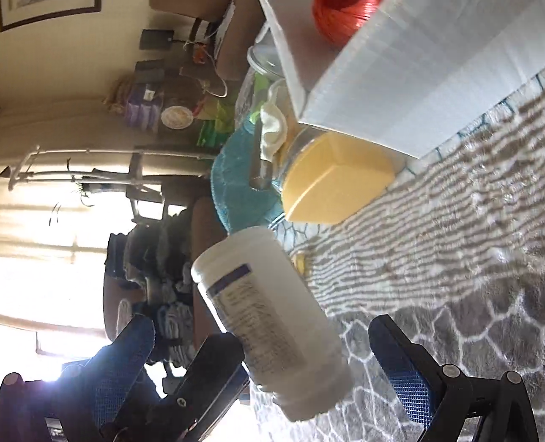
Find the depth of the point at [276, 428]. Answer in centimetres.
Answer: 29.9 cm
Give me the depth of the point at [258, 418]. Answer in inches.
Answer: 14.3 in
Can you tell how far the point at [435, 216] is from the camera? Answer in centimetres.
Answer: 14.2 cm
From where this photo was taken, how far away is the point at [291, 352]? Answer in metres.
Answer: 0.097 m
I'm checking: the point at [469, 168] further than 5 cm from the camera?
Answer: yes
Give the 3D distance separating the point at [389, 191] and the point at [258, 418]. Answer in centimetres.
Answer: 42.7 cm
